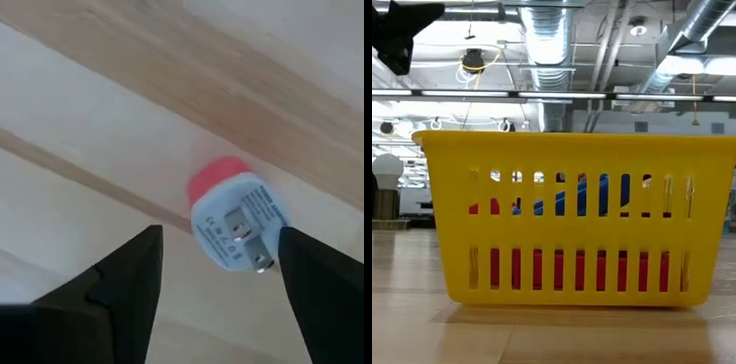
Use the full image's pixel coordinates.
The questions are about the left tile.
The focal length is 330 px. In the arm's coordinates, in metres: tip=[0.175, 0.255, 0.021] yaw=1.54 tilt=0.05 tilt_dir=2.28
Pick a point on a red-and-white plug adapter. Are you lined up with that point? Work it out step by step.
Red-and-white plug adapter: at (237, 223)
Going straight down, the gripper lands at: (223, 237)
Gap right in the picture ≈ 0.005 m
Gap up in the picture ≈ 0.005 m
Picture right, in the arm's axes = (cos(yaw), sin(yaw)) = (cos(1.54), sin(1.54)) = (0.031, 1.000)
Picture up, in the arm's axes = (-sin(yaw), cos(yaw)) = (-1.000, 0.031)
Move = gap right · picture right + gap up · picture up = 0.005 · (0.031, 1.000) + 0.005 · (-1.000, 0.031) = (-0.005, 0.005) m
Target = tip + move = (0.175, 0.255) + (-0.005, 0.005) = (0.170, 0.260) m
Length of the move = √((-0.005)² + 0.005²) = 0.007 m
Lined up (within 0.02 m)? 0.007 < 0.02, so yes
